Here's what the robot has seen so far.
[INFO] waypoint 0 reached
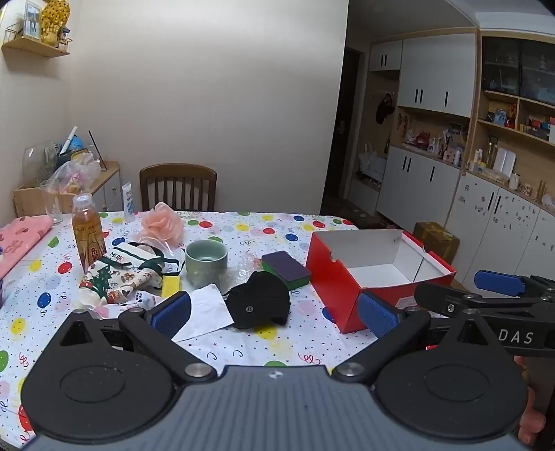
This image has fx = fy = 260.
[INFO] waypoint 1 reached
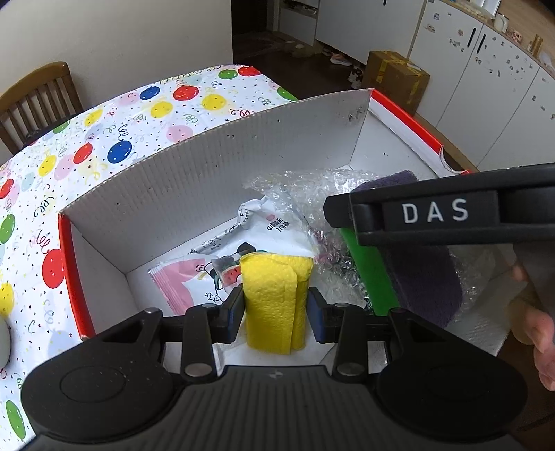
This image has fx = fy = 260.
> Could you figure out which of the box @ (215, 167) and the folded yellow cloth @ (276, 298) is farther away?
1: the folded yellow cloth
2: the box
2
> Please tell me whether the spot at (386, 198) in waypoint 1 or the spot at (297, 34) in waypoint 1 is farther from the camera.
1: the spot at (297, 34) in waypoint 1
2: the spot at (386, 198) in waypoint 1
1
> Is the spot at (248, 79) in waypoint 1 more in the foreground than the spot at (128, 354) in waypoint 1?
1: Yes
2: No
2
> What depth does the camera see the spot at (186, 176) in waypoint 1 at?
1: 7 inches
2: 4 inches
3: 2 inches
1
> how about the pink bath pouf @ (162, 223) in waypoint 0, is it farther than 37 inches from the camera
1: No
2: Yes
1
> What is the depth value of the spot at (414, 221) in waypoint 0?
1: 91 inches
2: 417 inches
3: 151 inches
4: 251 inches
1
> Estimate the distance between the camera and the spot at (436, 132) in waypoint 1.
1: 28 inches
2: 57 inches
2
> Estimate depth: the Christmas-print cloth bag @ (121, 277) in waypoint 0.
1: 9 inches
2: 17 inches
2
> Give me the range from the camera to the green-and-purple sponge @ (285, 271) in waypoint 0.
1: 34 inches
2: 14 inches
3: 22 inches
3
